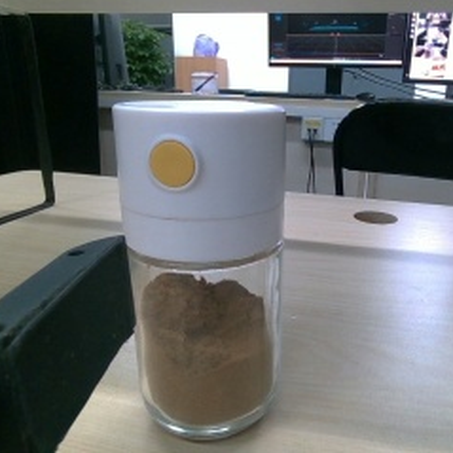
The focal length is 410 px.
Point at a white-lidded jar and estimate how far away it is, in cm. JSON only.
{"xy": [199, 146], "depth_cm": 12.2}
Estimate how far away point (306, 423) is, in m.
0.177
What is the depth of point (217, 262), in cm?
13.6
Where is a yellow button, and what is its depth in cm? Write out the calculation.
Location: (173, 165)
Opposite edges: (150, 163), (196, 163)
Size in the image = 196 - 150 = 46 px
Actual size ~ 1.4 cm
Depth = focal length * actual size / size in the image = 410 * 1.4 / 46 = 12.5 cm
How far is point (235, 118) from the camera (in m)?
0.123
